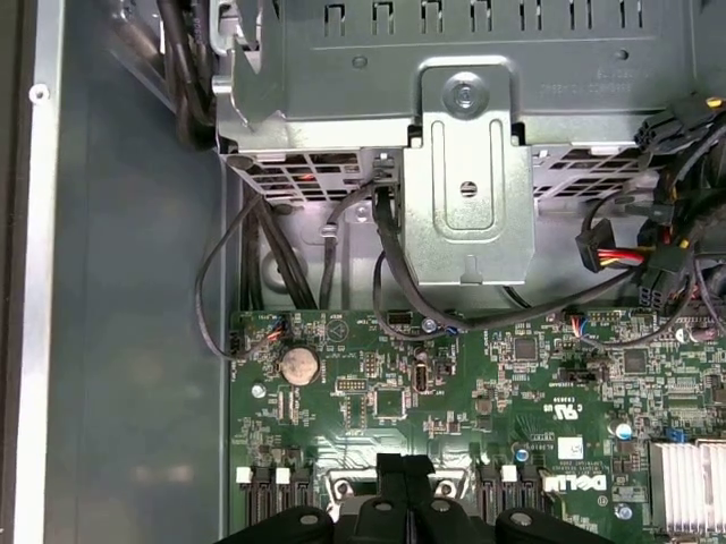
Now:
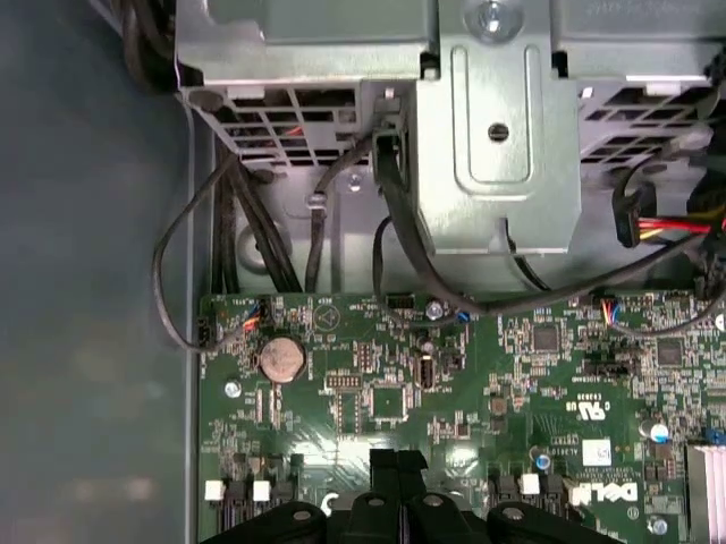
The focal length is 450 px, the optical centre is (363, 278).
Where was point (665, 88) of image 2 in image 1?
[606, 149]
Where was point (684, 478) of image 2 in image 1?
[647, 471]
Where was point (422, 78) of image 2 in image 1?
[409, 146]
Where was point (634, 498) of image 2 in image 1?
[603, 488]
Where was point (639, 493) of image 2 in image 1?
[607, 484]
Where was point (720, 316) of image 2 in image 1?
[680, 330]
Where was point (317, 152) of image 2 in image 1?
[328, 191]
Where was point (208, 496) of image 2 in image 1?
[238, 480]
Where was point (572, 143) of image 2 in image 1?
[528, 197]
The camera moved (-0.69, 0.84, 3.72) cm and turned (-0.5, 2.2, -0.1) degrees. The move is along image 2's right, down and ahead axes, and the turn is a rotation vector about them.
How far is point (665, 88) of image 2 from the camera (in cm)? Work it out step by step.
Same point in image 1: (606, 149)
Lens distortion: small
With the camera's turn undone = (606, 149) rotated by (0.5, -2.2, 0.1) degrees = (585, 148)
Shift in x = 585 - 665 = -80 px
Pixels from centre = 585 - 363 = 222 px
Depth = (focal length * move right - pixels from centre * move ahead) / shift = (450 * (-0.69) - 222 * 3.72) / (-80) = (-310.5 - 825.84) / (-80) = -1136.34 / (-80) = 14.2 cm
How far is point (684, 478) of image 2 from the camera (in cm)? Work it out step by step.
Same point in image 1: (647, 471)
Lens distortion: small
With the camera's turn undone = (647, 471) rotated by (0.5, -2.2, 0.1) degrees = (622, 462)
Shift in x = 622 - 684 = -62 px
Pixels from centre = 622 - 363 = 259 px
Depth = (focal length * move right - pixels from centre * move ahead) / shift = (450 * (-0.69) - 259 * 3.72) / (-62) = (-310.5 - 963.48) / (-62) = -1273.98 / (-62) = 20.5 cm
